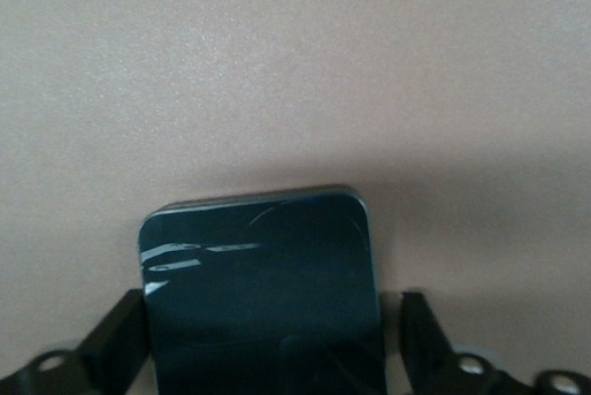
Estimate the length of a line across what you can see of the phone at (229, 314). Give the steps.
True size: about 7.0 cm
Edge pixels: (149, 323), (378, 299)
Size in pixels = sqrt((378 - 149)^2 + (323 - 299)^2) = 230 px
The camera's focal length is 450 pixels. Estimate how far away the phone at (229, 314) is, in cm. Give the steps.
Distance = focal length * true size / size in pixels = 450 * 7.0 / 230 = 13.7 cm
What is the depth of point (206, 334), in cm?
13.4
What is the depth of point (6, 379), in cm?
10.7
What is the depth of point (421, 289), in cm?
15.0
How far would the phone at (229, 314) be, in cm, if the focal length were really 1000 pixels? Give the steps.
Distance = focal length * true size / size in pixels = 1000 * 7.0 / 230 = 30.4 cm
